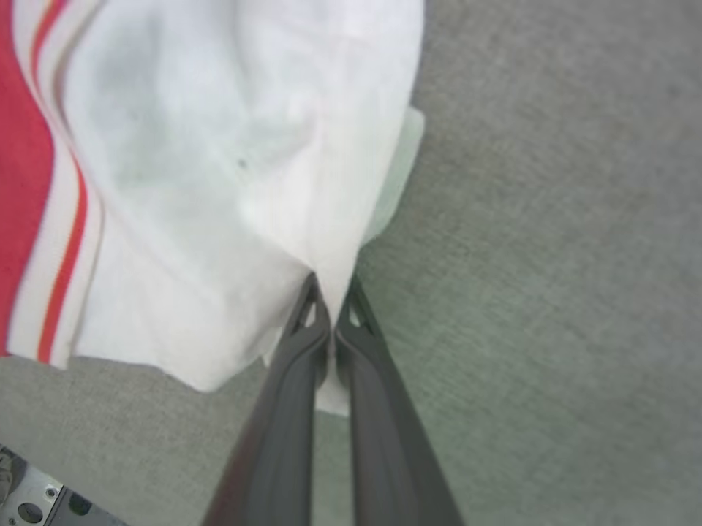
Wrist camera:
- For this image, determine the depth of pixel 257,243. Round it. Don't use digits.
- Ten centimetres
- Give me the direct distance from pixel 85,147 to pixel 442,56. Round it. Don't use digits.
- Ten centimetres
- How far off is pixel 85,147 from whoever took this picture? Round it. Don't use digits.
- Nine centimetres
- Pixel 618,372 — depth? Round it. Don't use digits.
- Eleven centimetres
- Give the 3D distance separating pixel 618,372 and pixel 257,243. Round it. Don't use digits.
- Twelve centimetres
